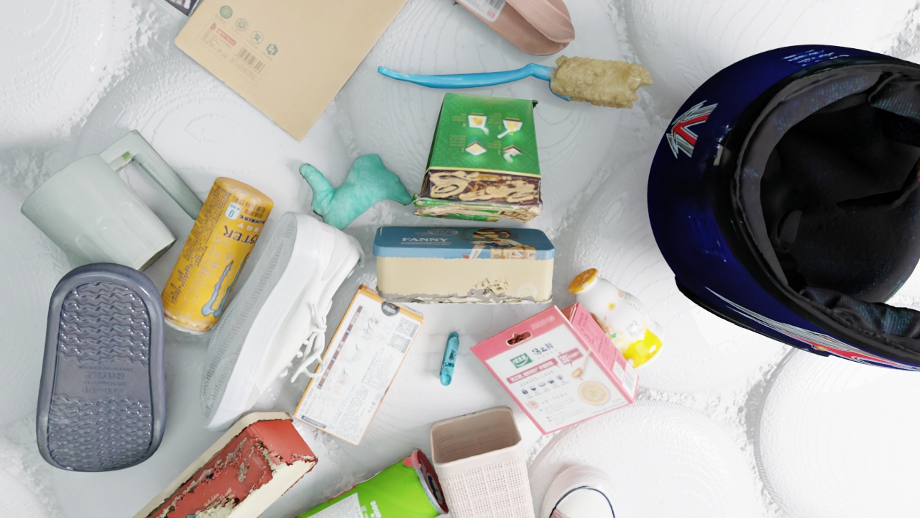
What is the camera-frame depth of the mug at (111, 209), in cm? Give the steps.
Opposite edges: (64, 252), (164, 160)
Real size across the line of sight ~ 12.6 cm
Apparent size = sqrt((164 - 64)**2 + (252 - 160)**2) = 136 px
Focal length ~ 660 px
Depth = focal length * real size / apparent size = 660 * 12.6 / 136 = 61.1 cm
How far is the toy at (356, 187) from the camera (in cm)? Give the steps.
Opposite edges: (313, 211), (399, 178)
Real size across the line of sight ~ 9.0 cm
Apparent size = sqrt((399 - 313)**2 + (211 - 178)**2) = 92 px
Depth = focal length * real size / apparent size = 660 * 9.0 / 92 = 64.6 cm
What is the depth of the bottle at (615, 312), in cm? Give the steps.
Opposite edges: (583, 271), (654, 356)
Real size across the line of sight ~ 11.2 cm
Apparent size = sqrt((654 - 583)**2 + (356 - 271)**2) = 111 px
Depth = focal length * real size / apparent size = 660 * 11.2 / 111 = 66.6 cm
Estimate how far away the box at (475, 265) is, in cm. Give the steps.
Opposite edges: (375, 262), (554, 262)
Real size across the line of sight ~ 17.2 cm
Apparent size = 554 - 375 = 179 px
Depth = focal length * real size / apparent size = 660 * 17.2 / 179 = 63.4 cm
